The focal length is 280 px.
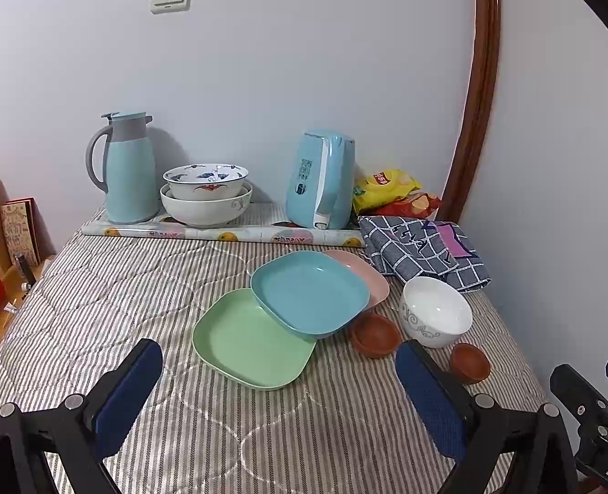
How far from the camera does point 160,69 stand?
479 mm

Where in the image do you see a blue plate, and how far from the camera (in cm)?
(310, 292), 38.2 cm

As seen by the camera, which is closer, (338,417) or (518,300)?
(338,417)

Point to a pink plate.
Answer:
(369, 273)

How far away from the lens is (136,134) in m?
0.458

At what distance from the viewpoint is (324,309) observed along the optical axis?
359 millimetres

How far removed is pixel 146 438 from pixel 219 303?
0.656 feet

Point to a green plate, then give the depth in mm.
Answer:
[250,341], 336 mm

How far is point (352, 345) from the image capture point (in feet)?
1.185

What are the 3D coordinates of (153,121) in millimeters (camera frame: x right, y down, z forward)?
(-345, -301, 541)

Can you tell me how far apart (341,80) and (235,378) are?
0.635 m

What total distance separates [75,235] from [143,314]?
0.316 meters

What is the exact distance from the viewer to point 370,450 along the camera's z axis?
237mm

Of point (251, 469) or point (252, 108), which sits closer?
point (251, 469)

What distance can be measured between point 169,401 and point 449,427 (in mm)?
288

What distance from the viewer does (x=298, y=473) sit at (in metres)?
0.209

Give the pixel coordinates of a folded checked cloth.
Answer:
(426, 248)

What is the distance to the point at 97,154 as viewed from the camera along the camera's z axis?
21.10 inches

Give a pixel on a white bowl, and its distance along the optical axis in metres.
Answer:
(437, 312), 0.409 metres

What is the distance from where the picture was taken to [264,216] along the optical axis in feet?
2.074

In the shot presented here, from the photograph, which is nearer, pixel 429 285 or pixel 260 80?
pixel 429 285

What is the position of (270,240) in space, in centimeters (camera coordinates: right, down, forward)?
(-6.3, -1.2, 53.0)

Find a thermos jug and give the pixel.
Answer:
(128, 168)
